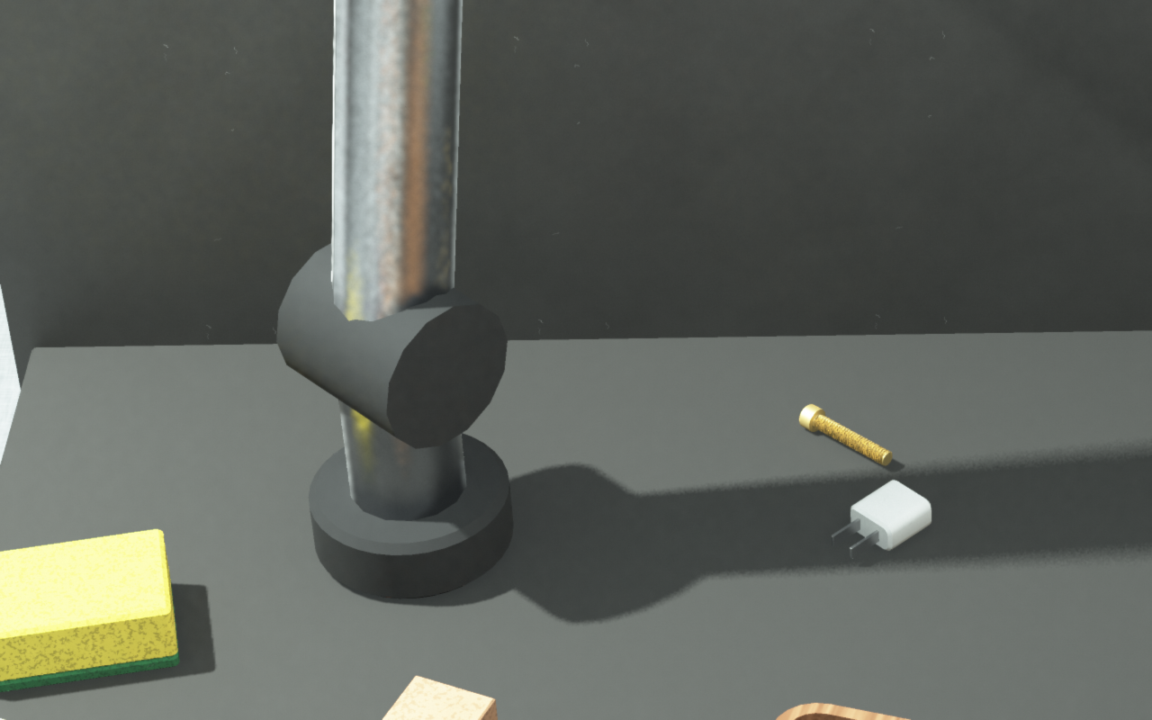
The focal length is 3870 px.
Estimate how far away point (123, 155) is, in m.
1.963
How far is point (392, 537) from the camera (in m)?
1.845
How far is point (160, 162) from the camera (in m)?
1.964
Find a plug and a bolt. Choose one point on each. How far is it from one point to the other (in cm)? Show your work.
Plug: at (886, 518), depth ≈ 186.2 cm
Bolt: at (842, 434), depth ≈ 192.8 cm
Offset across the image ≈ 4.3 cm
Depth offset = 192.8 − 186.2 = 6.6 cm
Total distance = √(offset across the image² + depth offset²) = √(4.3² + 6.6²) = 7.9 cm
